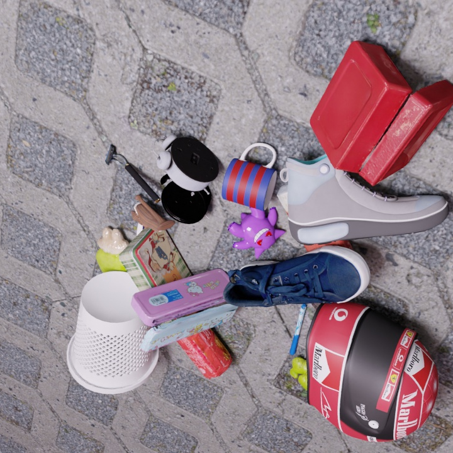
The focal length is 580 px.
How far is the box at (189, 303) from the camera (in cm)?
111.1
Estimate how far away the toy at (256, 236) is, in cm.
105.7
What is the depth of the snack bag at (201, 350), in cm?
125.0
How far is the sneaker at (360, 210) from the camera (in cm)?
92.2
